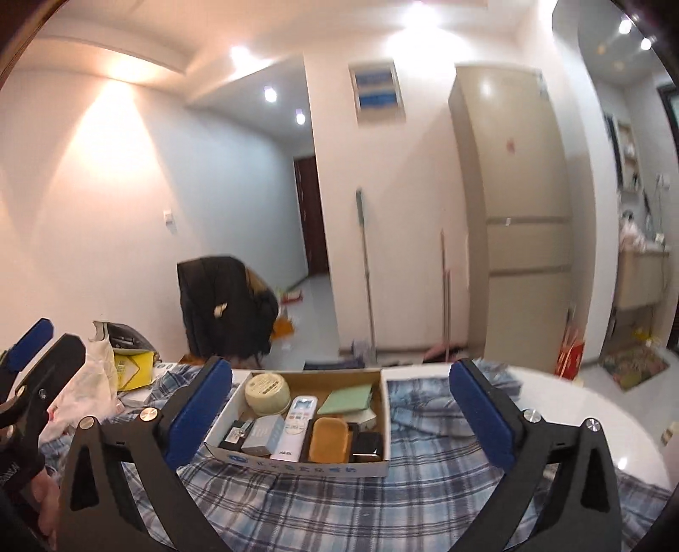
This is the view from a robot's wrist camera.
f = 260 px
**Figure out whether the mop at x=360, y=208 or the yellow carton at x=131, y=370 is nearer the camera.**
the yellow carton

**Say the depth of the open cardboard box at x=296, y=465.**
24.7 cm

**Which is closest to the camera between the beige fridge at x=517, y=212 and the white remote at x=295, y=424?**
the white remote

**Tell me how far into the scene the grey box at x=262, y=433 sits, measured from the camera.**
30.2 cm

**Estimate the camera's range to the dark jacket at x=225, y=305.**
146.1 cm

